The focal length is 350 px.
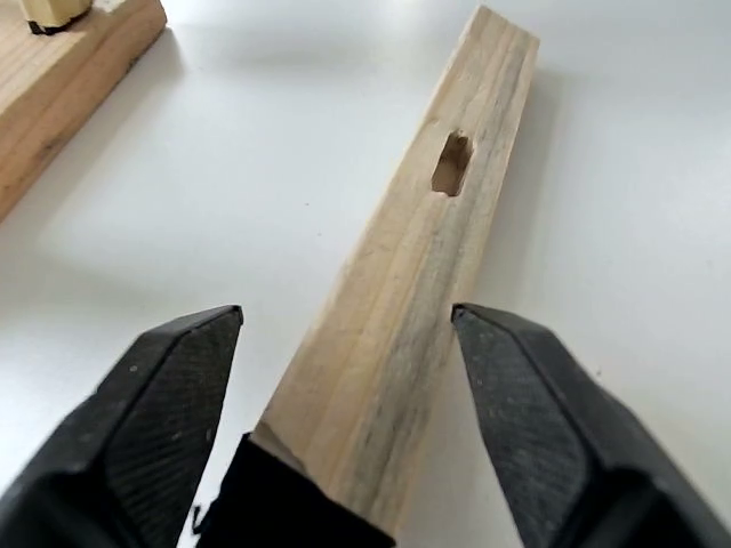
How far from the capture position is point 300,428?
0.269ft

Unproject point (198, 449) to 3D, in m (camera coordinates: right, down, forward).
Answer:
(-0.035, 0.034, 0.076)

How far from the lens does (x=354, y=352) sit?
0.308ft

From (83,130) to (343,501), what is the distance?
0.222 metres

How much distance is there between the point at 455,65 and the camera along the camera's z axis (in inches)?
6.03

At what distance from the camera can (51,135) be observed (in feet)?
0.563

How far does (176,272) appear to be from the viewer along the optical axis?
0.452ft

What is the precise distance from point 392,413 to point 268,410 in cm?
3.1

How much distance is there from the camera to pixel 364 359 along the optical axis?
0.308 feet

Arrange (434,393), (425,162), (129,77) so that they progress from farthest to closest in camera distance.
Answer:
(129,77)
(425,162)
(434,393)

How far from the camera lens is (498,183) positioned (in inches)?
5.04

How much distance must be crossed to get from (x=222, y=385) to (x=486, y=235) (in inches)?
3.70

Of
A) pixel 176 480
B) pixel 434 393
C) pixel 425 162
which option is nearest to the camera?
pixel 176 480

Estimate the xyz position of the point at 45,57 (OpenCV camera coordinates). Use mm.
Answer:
(-156, -119, 169)

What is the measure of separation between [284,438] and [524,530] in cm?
5.2

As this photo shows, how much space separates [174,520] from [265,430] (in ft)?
0.075

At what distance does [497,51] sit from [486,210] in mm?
96

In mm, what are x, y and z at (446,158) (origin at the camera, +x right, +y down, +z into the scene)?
(34, -52, 133)

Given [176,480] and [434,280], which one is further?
[434,280]

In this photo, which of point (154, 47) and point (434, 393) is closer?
point (434, 393)

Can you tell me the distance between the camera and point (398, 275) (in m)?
0.106

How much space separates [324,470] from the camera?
0.080 meters

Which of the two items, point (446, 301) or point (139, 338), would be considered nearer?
point (139, 338)
